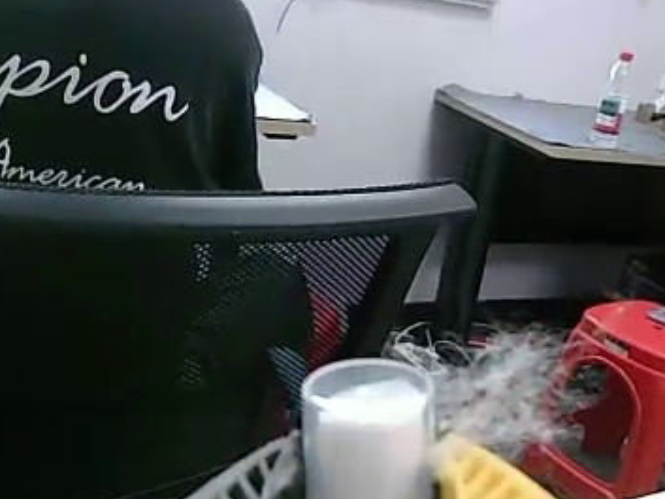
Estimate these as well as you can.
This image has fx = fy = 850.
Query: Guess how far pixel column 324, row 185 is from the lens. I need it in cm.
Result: 226.6cm
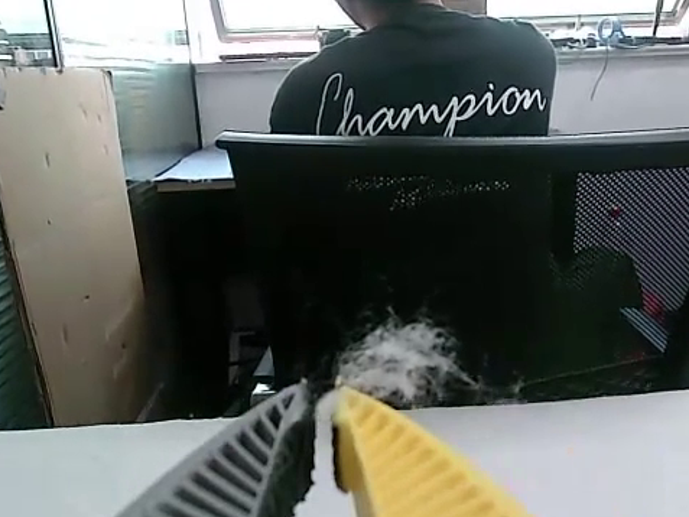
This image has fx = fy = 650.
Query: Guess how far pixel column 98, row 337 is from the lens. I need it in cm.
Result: 120.0cm
